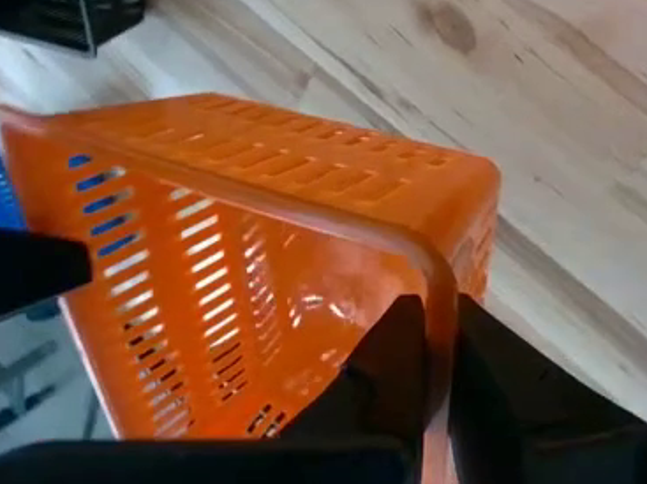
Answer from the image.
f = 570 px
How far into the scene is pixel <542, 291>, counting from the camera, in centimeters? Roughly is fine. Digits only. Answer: 30
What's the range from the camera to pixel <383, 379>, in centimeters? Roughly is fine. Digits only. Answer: 7
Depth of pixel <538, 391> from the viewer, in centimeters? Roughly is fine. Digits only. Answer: 7
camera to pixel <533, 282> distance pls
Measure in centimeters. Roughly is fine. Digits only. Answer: 30
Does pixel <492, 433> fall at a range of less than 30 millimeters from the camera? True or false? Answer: False.
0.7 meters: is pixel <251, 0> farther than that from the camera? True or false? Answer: False.
